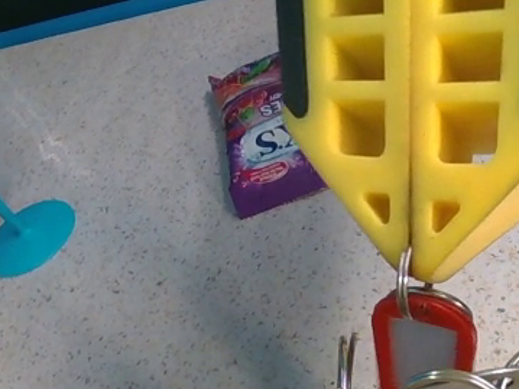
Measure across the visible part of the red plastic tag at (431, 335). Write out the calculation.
True size: about 2.1 cm
Opposite edges: (375, 348), (475, 326)
Size in pixels = sqrt((475 - 375)^2 + (348 - 326)^2) = 102 px
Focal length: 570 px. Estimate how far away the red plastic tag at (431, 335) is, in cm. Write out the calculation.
Depth = focal length * true size / size in pixels = 570 * 2.1 / 102 = 11.7 cm
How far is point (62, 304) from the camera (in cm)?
37.6
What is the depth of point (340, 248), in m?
0.35
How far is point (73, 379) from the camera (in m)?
0.33
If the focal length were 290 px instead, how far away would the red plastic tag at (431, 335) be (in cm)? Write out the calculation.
Depth = focal length * true size / size in pixels = 290 * 2.1 / 102 = 6.0 cm
